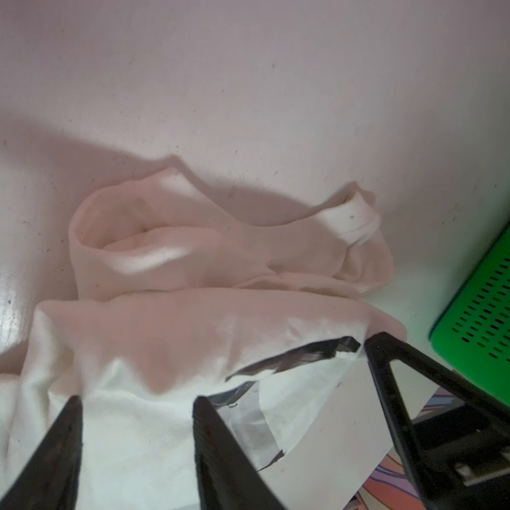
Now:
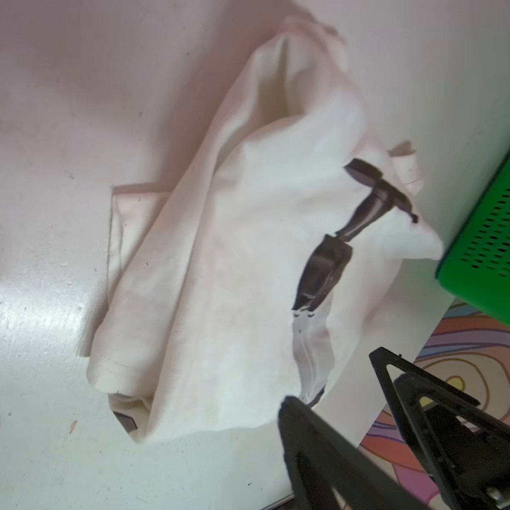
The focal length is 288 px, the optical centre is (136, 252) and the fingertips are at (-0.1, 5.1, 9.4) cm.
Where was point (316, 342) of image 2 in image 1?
[249, 426]
